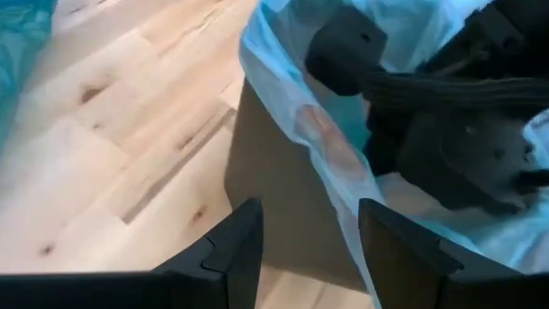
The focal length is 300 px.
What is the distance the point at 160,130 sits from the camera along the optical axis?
375 mm

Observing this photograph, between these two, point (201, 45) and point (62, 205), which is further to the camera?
point (201, 45)

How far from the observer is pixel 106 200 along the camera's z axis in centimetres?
32.4

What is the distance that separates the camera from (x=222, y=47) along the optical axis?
458 mm

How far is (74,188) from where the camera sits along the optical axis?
1.044 feet

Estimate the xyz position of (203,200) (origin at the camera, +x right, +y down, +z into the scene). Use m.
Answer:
(-0.084, 0.054, 0.360)

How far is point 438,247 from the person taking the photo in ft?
0.219

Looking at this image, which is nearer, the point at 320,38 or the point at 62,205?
the point at 320,38

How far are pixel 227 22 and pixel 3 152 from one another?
33.1 centimetres

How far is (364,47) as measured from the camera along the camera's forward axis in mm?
185

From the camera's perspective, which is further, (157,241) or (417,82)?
(157,241)

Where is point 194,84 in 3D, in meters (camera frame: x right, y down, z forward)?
(-0.108, -0.095, 0.417)

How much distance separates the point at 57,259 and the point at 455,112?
1.142ft

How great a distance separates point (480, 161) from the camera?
0.141 meters

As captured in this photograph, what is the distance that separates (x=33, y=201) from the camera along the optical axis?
0.989 feet

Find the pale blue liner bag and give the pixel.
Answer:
(299,109)

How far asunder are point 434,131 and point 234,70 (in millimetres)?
352

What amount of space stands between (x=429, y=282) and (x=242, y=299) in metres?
0.043
